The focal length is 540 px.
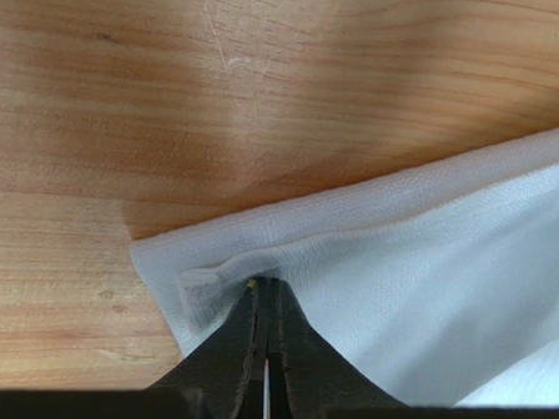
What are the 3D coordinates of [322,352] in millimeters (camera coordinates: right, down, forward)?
(7, 25, 93)

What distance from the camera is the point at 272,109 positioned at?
0.114 meters

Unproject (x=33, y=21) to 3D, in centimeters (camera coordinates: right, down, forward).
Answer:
(-4.0, -3.1, 8.7)

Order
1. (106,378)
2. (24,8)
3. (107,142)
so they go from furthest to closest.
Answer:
(106,378)
(107,142)
(24,8)

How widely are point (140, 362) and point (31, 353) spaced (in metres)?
0.032

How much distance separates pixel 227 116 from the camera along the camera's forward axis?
112mm

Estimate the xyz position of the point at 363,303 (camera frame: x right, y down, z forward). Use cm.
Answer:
(2.6, 2.9, 16.4)

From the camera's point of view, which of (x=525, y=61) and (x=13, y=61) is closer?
(x=13, y=61)

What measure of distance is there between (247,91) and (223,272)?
0.047 m

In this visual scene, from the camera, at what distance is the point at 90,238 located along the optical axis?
4.80 inches

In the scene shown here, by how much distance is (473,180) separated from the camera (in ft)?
0.463

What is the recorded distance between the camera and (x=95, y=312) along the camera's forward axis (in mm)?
139

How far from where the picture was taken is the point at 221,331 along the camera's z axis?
103 mm

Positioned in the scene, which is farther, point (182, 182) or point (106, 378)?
point (106, 378)

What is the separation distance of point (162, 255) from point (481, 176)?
0.084 metres

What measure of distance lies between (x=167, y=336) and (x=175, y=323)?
0.047 ft

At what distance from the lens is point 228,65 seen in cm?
10.4

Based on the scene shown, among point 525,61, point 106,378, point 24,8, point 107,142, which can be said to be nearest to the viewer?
point 24,8

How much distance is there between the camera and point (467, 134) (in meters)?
0.139

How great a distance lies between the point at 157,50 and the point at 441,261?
103 mm

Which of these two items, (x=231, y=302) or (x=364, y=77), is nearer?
(x=364, y=77)

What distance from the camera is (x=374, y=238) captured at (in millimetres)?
141
